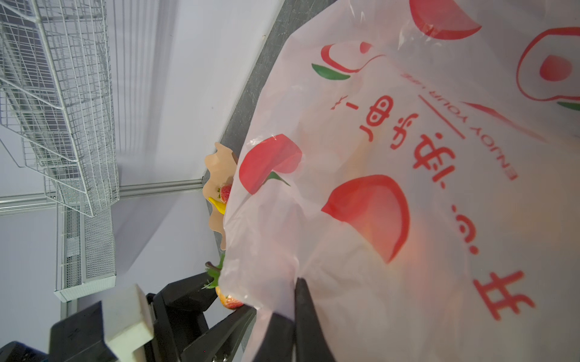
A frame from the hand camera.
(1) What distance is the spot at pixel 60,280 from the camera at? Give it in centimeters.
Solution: Looks like 51.4 centimeters.
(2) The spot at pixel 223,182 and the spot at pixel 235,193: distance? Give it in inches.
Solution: Best guess: 18.2 inches.
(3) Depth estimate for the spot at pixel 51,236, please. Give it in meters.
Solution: The spot at pixel 51,236 sits about 0.550 meters away.
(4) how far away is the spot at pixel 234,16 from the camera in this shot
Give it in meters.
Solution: I'd say 0.403 meters.
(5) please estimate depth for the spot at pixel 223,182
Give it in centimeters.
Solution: Looks like 58.8 centimeters.
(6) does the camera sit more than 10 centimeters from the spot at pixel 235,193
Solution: Yes.
